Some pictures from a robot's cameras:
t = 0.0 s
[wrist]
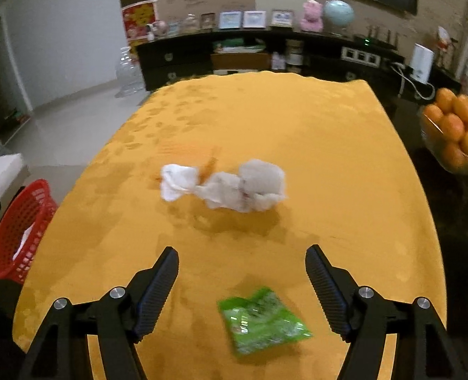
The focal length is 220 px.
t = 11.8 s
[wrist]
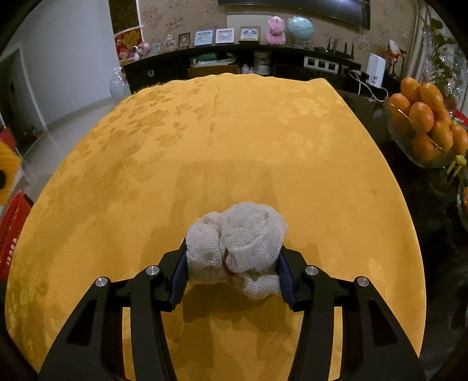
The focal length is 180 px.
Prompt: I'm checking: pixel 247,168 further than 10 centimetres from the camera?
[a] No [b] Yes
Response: b

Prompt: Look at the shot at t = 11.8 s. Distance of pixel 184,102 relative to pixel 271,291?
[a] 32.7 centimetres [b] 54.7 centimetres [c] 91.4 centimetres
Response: a

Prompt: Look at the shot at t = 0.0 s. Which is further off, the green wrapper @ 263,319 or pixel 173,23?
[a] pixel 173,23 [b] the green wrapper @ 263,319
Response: a

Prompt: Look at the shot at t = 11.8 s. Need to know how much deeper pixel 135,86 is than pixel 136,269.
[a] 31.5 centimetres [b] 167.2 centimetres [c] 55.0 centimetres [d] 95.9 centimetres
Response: d

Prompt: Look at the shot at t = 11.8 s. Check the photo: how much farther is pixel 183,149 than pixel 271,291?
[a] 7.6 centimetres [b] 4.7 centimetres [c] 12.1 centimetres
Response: c

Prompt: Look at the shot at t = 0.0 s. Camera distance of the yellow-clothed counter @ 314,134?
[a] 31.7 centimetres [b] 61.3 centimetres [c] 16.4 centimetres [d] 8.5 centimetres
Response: a

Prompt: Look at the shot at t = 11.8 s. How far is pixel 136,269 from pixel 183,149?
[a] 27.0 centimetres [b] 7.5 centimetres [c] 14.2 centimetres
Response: c

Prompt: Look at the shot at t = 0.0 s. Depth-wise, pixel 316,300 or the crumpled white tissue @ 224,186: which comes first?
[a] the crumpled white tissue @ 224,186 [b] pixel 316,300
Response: b

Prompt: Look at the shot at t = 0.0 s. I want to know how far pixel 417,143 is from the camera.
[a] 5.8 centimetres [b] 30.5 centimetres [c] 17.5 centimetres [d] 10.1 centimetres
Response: b

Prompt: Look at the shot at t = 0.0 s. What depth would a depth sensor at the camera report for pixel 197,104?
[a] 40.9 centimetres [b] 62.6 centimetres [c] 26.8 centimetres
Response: a

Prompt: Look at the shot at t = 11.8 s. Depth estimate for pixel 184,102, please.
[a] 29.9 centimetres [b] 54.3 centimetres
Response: a

